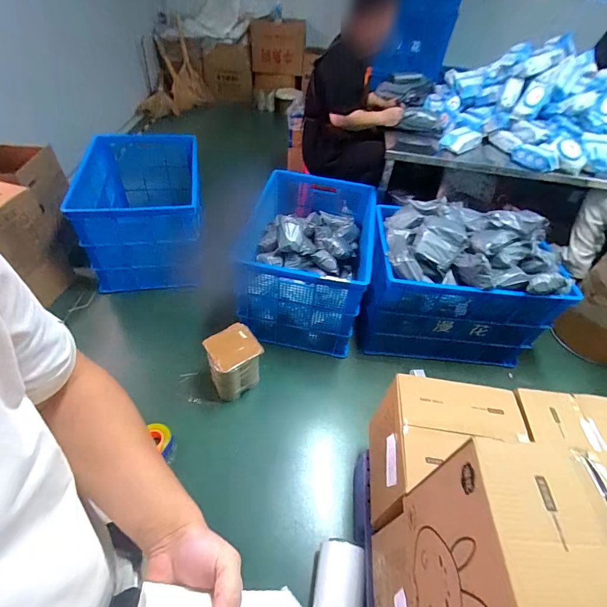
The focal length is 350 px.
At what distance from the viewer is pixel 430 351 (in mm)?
1642

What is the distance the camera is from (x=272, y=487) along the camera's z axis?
1307 mm

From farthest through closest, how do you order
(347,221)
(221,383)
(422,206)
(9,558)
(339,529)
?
(347,221), (422,206), (221,383), (339,529), (9,558)

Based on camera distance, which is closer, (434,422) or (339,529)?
(434,422)

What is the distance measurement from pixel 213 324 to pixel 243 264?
1.188ft

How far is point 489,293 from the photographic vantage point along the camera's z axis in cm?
134.1

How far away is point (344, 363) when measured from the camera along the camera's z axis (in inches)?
65.19

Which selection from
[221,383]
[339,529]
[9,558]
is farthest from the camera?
[221,383]

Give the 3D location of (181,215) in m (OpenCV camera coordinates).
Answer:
(-0.530, -0.384, 1.514)

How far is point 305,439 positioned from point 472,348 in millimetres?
864

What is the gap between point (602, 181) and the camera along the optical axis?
151.6cm

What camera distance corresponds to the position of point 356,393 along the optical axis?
1.596 m

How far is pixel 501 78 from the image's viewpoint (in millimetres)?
1550

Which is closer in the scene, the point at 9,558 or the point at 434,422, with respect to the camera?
the point at 9,558

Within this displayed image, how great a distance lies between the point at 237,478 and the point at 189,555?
3.770 feet

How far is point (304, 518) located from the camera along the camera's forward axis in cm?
123.5

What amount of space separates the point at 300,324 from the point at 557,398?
0.958 metres

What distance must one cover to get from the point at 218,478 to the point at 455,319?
1.164 metres

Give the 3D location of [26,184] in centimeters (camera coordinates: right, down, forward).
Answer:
(-115.5, -49.8, 145.0)

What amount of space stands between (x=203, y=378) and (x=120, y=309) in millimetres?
582

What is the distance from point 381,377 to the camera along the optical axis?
162.0 cm

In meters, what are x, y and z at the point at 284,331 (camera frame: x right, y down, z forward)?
(-0.088, 0.129, 1.610)

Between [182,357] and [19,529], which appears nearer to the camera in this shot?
[19,529]
